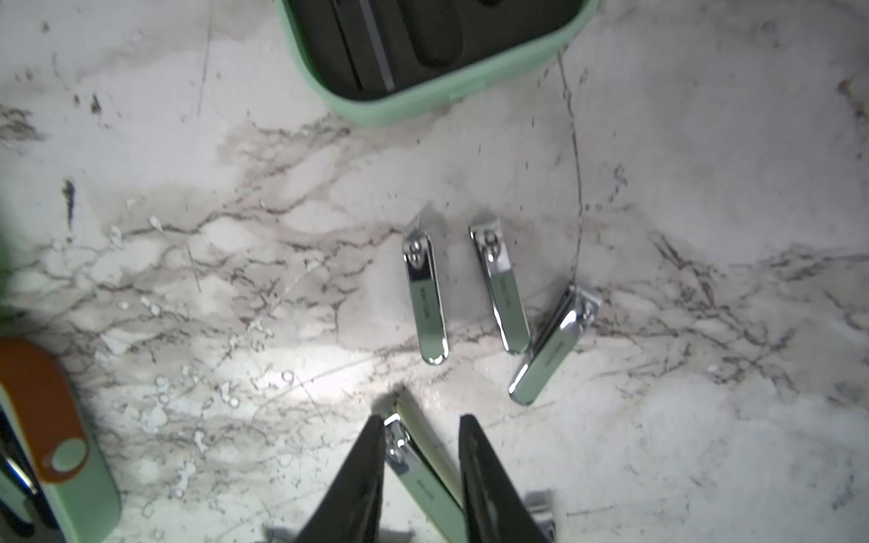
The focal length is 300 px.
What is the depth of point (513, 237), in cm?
12.9
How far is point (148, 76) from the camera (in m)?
0.12
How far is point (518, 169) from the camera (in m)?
0.12
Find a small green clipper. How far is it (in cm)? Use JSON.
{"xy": [421, 268], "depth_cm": 12.1}
